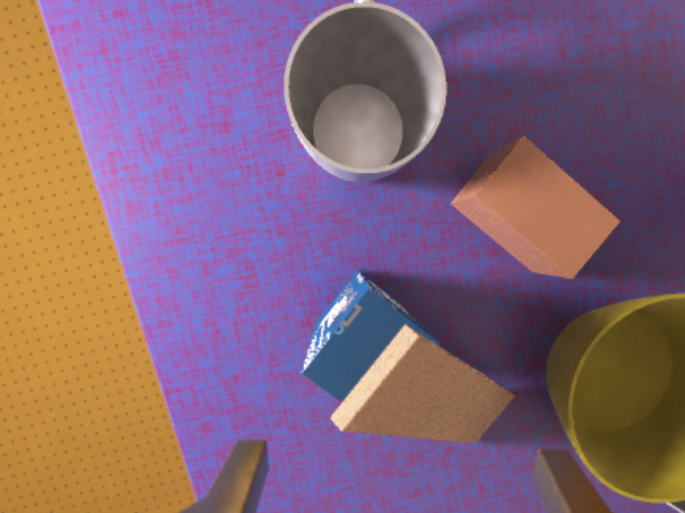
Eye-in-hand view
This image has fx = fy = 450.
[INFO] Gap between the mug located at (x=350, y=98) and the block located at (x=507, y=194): 0.047 m
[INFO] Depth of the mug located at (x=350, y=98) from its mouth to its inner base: 0.097 m
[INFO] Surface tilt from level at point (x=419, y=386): 50°
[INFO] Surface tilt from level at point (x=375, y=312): 0°
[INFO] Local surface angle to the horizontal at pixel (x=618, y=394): 0°
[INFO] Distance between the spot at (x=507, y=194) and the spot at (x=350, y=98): 0.141 m
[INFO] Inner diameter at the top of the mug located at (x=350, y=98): 0.085 m
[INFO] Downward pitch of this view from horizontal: 88°
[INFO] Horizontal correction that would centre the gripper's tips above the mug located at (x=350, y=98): 0.143 m
